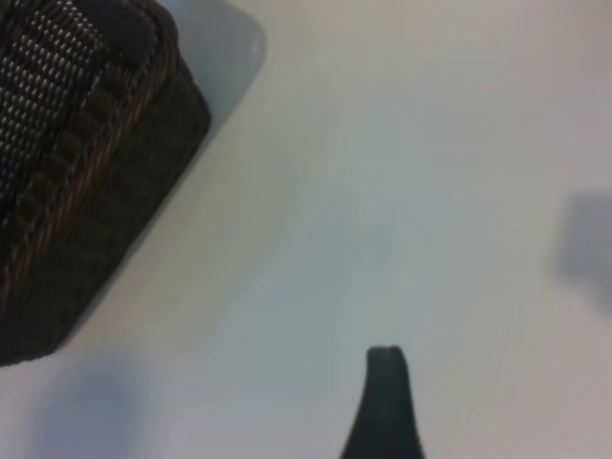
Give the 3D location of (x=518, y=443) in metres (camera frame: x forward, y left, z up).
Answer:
(0.266, -0.112, -0.120)

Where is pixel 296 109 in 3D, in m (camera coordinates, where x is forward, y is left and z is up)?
(0.413, 0.010, 0.092)

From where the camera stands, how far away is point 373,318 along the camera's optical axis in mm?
325

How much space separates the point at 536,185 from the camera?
31.2 centimetres

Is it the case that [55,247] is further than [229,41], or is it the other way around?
[229,41]

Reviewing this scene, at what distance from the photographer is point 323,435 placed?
0.311 meters

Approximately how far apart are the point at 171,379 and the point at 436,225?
22.8cm

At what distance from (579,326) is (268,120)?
27.7cm

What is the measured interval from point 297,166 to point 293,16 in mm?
147

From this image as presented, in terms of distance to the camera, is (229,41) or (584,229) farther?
(229,41)

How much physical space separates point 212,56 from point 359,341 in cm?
30.9

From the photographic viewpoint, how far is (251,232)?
39.1 cm

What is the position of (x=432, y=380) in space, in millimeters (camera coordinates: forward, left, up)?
(296, -74, -97)

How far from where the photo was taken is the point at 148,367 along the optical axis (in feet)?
1.271

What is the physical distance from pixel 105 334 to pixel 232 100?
23.1 centimetres

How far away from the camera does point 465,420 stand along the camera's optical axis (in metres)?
0.281

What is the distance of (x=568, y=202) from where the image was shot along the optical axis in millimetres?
301

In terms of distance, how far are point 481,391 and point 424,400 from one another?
0.033m

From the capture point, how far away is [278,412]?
0.329 meters

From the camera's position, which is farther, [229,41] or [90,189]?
[229,41]

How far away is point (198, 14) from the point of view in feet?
1.653
